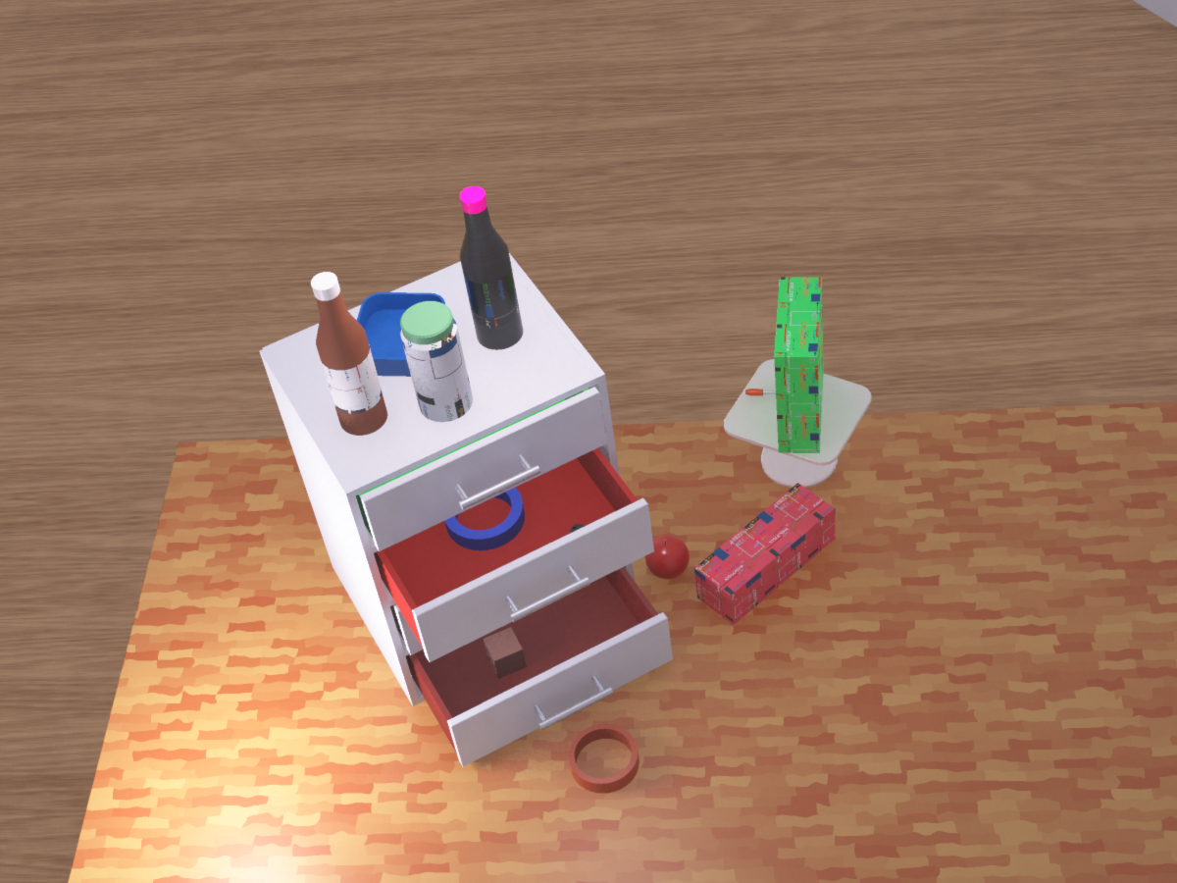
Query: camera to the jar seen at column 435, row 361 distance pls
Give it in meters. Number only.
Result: 2.17
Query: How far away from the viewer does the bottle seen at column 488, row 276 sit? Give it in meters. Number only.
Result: 2.24
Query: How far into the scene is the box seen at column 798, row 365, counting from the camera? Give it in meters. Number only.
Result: 2.48
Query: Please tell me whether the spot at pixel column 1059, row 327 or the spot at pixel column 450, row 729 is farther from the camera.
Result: spot at pixel column 1059, row 327
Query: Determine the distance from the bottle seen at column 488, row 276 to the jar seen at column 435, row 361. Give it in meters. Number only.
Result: 0.14
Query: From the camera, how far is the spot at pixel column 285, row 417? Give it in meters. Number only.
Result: 2.43
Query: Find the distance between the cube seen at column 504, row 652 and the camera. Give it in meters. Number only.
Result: 2.51
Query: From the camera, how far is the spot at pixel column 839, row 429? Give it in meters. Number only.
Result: 2.64
